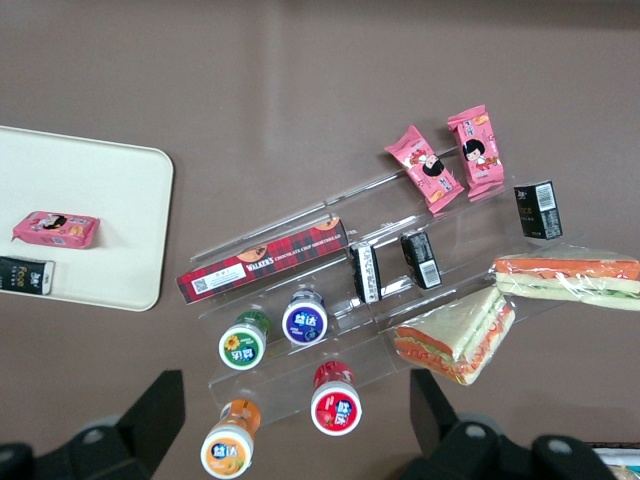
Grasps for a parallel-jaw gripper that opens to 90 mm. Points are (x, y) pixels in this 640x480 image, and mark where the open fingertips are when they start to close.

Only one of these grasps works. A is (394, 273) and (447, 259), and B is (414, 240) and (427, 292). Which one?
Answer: A

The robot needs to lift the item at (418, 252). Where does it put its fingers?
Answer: [[400, 264], [436, 251]]

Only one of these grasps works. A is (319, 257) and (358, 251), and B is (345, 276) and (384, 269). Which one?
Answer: B

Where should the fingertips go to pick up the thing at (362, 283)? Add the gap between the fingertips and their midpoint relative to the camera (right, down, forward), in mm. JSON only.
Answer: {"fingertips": [[345, 274], [384, 267]], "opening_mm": 53, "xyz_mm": [54, 41, 520]}

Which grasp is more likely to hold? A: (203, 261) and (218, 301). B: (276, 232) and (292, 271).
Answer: B

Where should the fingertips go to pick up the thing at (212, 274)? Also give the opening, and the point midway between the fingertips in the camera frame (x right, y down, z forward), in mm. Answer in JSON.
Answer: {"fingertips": [[257, 237], [273, 279]], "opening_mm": 64, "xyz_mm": [-83, 25, 550]}

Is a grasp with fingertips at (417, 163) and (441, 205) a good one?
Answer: No

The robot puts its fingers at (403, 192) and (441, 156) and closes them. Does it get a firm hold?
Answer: Yes

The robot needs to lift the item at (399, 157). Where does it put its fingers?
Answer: [[399, 191], [442, 152]]

